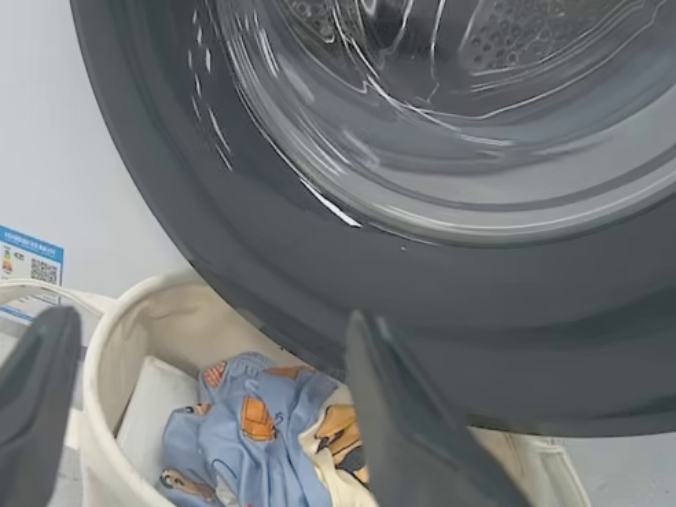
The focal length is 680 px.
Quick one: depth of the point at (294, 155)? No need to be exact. Approx. 19 in.
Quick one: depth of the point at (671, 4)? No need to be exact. Approx. 17 in.
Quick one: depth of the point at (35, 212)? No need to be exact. Approx. 23 in.
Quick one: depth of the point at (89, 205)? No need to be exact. Approx. 22 in.
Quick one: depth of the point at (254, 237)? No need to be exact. Approx. 19 in.
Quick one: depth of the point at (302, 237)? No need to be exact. Approx. 18 in.
